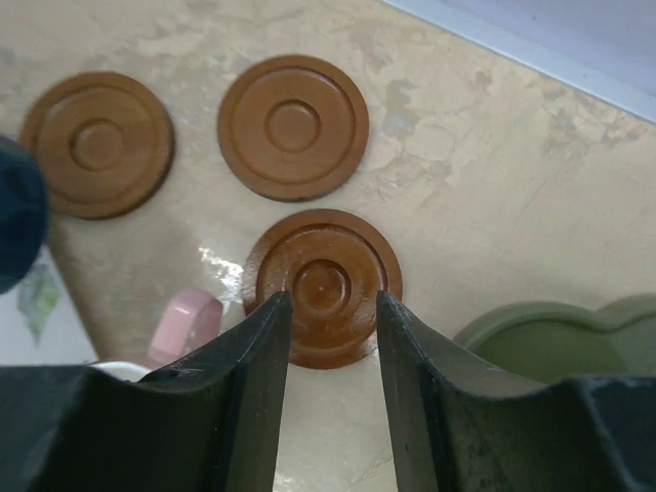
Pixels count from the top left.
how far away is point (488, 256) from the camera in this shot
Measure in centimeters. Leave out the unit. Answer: 28.9
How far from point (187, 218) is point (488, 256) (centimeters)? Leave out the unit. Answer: 21.9
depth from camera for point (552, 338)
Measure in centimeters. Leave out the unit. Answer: 27.3
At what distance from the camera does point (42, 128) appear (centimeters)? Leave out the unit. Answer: 28.8
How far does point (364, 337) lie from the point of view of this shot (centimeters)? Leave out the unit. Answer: 27.2
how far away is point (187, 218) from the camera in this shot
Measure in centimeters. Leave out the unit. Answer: 29.0
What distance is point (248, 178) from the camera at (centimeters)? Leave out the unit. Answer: 28.5
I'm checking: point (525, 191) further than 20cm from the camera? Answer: Yep.
